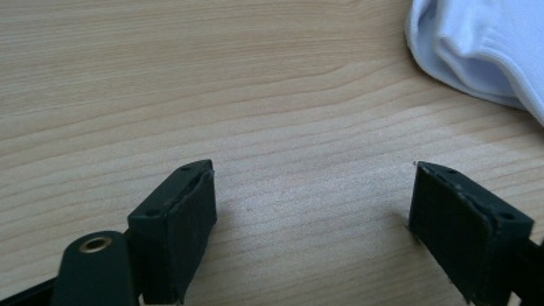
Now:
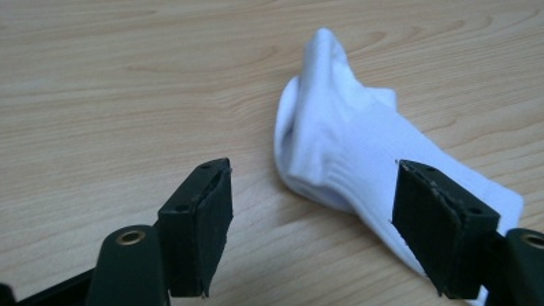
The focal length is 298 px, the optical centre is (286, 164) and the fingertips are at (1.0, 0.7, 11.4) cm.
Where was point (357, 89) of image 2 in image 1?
out of view
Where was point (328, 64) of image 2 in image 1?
out of view
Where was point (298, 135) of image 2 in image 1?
[444, 7]
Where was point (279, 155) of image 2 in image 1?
[416, 33]
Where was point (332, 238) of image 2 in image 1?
[469, 124]
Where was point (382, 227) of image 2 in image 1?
out of view
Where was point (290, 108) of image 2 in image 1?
out of view
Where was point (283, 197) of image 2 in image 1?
[414, 82]
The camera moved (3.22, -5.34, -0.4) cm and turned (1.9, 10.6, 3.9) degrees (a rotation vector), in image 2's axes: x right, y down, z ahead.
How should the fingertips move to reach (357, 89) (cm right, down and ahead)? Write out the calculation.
In image 1: out of view, so can't triangulate
Estimated depth ≈ 16.9 cm
Right of the camera = (x - centre x) · depth / focal length = (357 - 286) · 16.9 / 298 = 4.0 cm
Down from the camera = (y - centre y) · depth / focal length = (89 - 164) · 16.9 / 298 = -4.3 cm
From the fingertips = (right, down, depth) - fingertips = (4.0, -4.3, 16.9) - (1.0, 0.7, 11.4) = (3.0, -5.0, 5.5) cm
Between the fingers? no
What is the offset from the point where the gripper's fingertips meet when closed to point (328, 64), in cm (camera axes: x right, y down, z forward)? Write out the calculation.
In image 1: out of view, so can't triangulate
Estimated depth ≈ 15.8 cm
Right of the camera = (x - centre x) · depth / focal length = (328 - 286) · 15.8 / 298 = 2.2 cm
Down from the camera = (y - centre y) · depth / focal length = (64 - 164) · 15.8 / 298 = -5.3 cm
From the fingertips = (right, down, depth) - fingertips = (2.2, -5.3, 15.8) - (1.0, 0.7, 11.4) = (1.2, -6.0, 4.4) cm
Between the fingers? no
